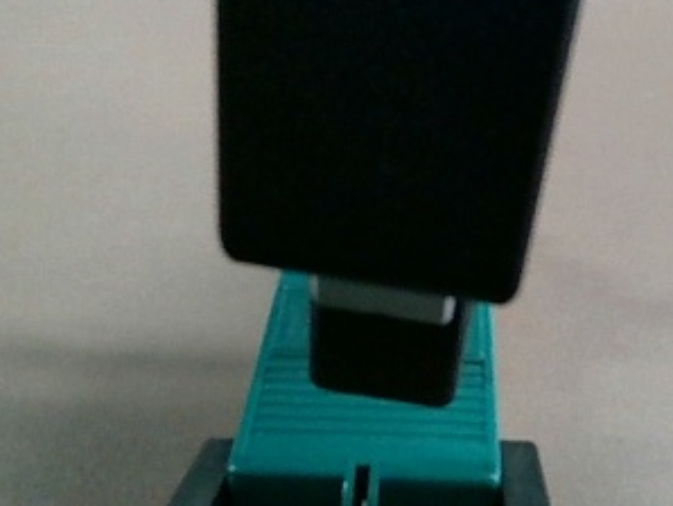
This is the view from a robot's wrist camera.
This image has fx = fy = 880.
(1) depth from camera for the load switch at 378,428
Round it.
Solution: 6 in
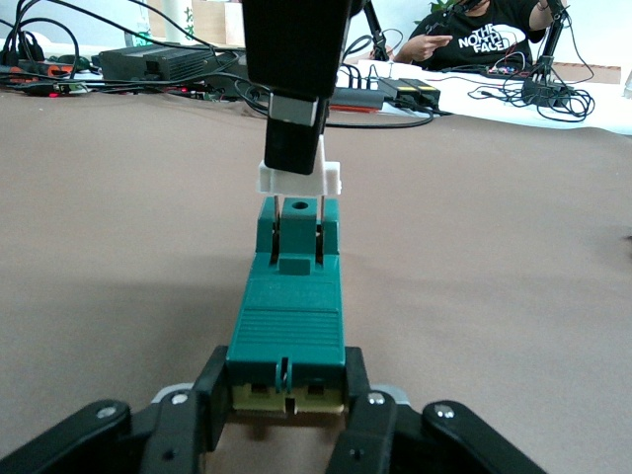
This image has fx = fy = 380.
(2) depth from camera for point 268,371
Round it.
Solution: 5 in
